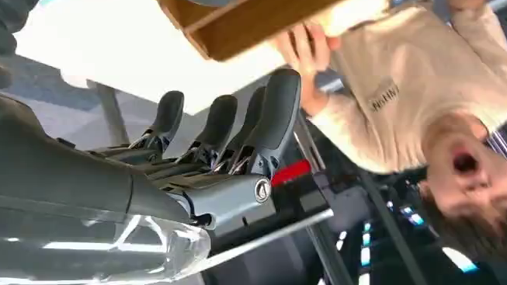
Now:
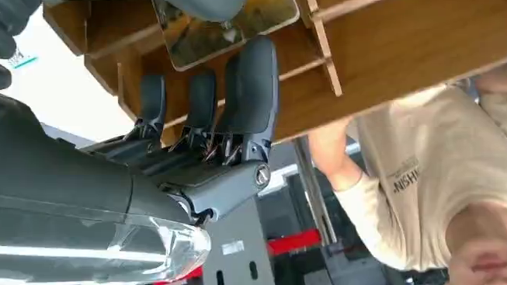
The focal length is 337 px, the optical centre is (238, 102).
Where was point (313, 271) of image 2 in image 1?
[307, 192]
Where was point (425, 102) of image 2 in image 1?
[400, 27]
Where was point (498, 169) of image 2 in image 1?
[466, 81]
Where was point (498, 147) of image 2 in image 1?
[466, 62]
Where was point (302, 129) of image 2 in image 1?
[306, 15]
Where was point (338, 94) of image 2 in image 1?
out of view
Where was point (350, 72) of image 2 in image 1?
out of view
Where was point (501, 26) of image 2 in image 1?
out of view
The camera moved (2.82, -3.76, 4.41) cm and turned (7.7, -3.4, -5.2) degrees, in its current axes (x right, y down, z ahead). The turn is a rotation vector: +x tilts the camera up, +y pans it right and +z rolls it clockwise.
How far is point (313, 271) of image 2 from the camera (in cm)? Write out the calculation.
In image 1: (307, 192)
Lens distortion: small
With the camera's turn undone = (307, 192) rotated by (-7.7, 3.4, 5.2) degrees = (321, 252)
Parallax in y = 252 - 271 = -19 px
Pixels from centre = 252 - 102 = 150 px
Depth = (focal length × move down - pixels from centre × move ahead) / parallax = (337 × (-3.76) - 150 × 4.41) / (-19) = (-1267.12 - 661.5) / (-19) = -1928.62 / (-19) = 101.5 cm
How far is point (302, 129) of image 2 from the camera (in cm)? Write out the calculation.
In image 1: (306, 15)
Lens distortion: small
With the camera's turn undone = (306, 15) rotated by (-7.7, 3.4, 5.2) degrees = (331, 68)
Parallax in y = 68 - 129 = -61 px
Pixels from centre = 68 - 102 = -34 px
Depth = (focal length × move down - pixels from centre × move ahead) / parallax = (337 × (-3.76) - (-34) × 4.41) / (-61) = (-1267.12 - (-149.94)) / (-61) = -1117.18 / (-61) = 18.3 cm
